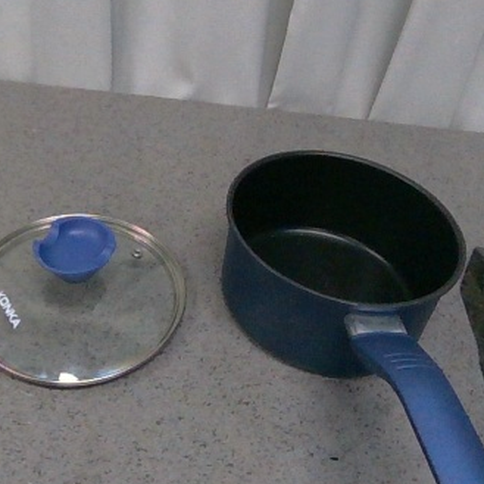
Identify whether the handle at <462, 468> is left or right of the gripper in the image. right
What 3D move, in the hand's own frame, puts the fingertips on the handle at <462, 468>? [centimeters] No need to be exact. right 12, down 18, forward 7
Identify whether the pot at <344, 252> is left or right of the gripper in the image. right
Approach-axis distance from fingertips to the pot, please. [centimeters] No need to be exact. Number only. 32
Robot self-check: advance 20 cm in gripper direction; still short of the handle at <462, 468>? Nope
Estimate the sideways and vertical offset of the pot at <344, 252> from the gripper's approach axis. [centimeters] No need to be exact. right 15, down 26
